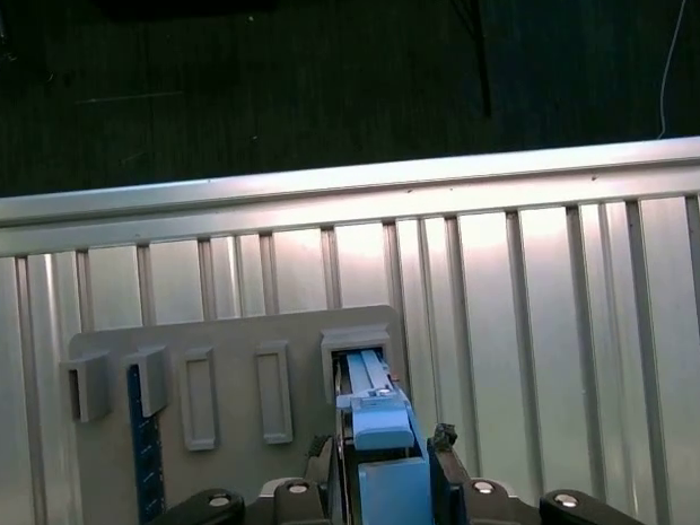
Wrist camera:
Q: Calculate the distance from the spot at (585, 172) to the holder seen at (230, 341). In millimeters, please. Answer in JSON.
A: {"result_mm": 251}
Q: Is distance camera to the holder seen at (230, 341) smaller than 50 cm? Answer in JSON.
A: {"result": true}
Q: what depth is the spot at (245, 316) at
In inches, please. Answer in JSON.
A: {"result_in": 11.1}
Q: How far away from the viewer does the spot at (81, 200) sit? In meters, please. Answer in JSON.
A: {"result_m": 0.283}
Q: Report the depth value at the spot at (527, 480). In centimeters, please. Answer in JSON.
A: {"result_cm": 28.3}
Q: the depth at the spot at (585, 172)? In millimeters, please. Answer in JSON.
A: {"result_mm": 288}
